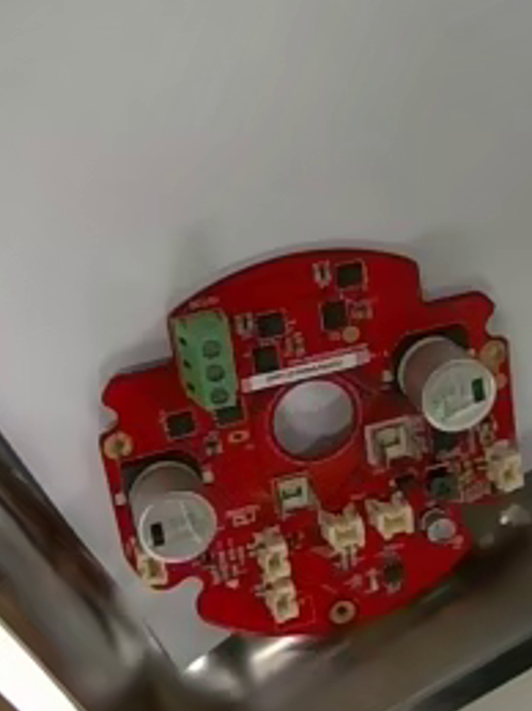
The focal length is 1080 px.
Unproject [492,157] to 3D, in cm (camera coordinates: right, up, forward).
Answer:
(4.6, 4.1, 22.2)

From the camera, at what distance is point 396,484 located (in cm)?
24.4

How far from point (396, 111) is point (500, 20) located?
26 mm

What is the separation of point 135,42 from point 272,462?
9.4cm

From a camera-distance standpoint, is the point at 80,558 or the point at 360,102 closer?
the point at 360,102

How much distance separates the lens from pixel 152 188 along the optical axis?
20.7 cm

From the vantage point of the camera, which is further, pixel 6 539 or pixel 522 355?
pixel 522 355

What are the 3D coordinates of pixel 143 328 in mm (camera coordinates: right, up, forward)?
(-25, 6, 221)

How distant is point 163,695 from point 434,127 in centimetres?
14.3

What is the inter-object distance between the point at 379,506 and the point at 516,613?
0.140 ft

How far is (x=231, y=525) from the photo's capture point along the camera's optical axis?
0.781 feet

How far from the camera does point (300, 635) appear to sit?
255 millimetres

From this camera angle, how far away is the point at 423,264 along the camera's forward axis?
0.23 metres

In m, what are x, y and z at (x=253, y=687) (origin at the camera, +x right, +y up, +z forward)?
(-0.003, -0.079, 0.262)

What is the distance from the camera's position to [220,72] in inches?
7.85

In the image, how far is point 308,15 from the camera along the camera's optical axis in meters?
0.20

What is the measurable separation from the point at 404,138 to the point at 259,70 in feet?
0.11

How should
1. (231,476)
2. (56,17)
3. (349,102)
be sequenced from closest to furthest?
(56,17) → (349,102) → (231,476)

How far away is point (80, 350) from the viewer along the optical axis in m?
0.22

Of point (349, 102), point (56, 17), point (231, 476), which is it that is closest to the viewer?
point (56, 17)

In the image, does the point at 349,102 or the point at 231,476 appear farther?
the point at 231,476

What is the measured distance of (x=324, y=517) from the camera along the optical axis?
24.1 cm

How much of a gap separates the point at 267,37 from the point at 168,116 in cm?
2.4
